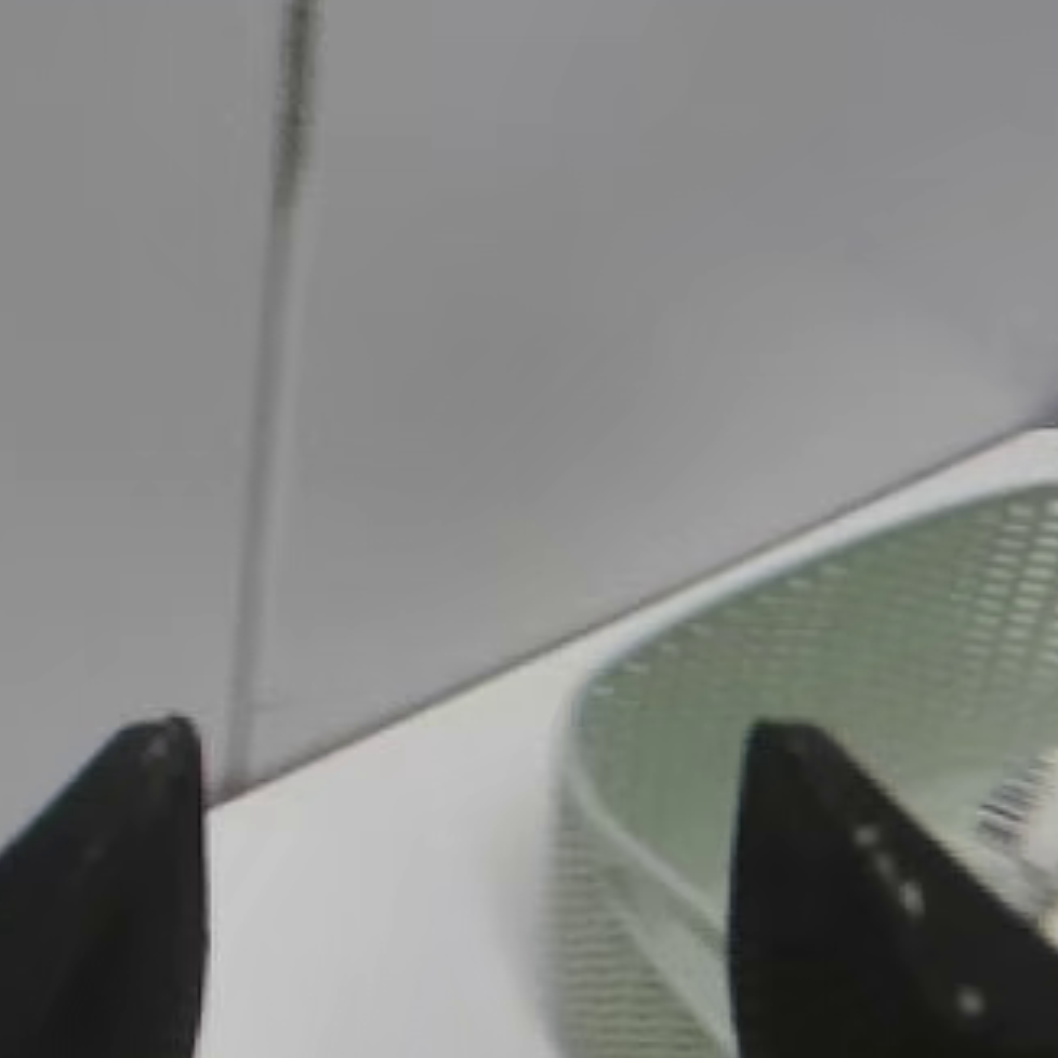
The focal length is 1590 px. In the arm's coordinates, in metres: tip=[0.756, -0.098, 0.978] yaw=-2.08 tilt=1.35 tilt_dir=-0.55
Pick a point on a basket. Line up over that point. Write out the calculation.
Basket: pixel (887, 631)
Where the gripper would land: below the picture
Gap right in the picture: about 0.146 m
Gap up in the picture: about 0.234 m
Picture right, in the arm's axes = (cos(yaw), sin(yaw)) = (cos(-2.08), sin(-2.08)) = (-0.487, -0.873)
Picture up, in the arm's axes = (-sin(yaw), cos(yaw)) = (0.873, -0.487)
Move = gap right * picture right + gap up * picture up = 0.146 * (-0.487, -0.873) + 0.234 * (0.873, -0.487) = (0.133, -0.241) m
Goal = tip + move = (0.756, -0.098) + (0.133, -0.241) = (0.889, -0.339) m
Distance to move = sqrt(0.133^2 + (-0.241)^2) = 0.275 m
Already lined up (within 0.02 m)? 0.275 >= 0.02, so no
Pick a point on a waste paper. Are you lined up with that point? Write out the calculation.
Waste paper: pixel (1049, 819)
Where the gripper would land: below the picture
Gap right in the picture: about 0.191 m
Gap up in the picture: about 0.203 m
Picture right, in the arm's axes = (cos(yaw), sin(yaw)) = (cos(-2.08), sin(-2.08)) = (-0.487, -0.873)
Picture up, in the arm's axes = (-sin(yaw), cos(yaw)) = (0.873, -0.487)
Move = gap right * picture right + gap up * picture up = 0.191 * (-0.487, -0.873) + 0.203 * (0.873, -0.487) = (0.084, -0.266) m
Goal = tip + move = (0.756, -0.098) + (0.084, -0.266) = (0.840, -0.364) m
Distance to move = sqrt(0.084^2 + (-0.266)^2) = 0.279 m
Lined up (within 0.02 m)? 0.279 >= 0.02, so no
